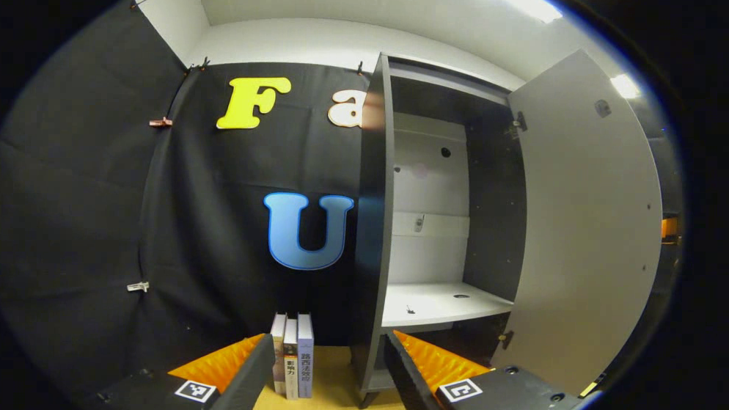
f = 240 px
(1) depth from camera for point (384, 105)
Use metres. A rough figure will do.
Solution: Approximately 0.41 metres.
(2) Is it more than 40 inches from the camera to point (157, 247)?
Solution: No.
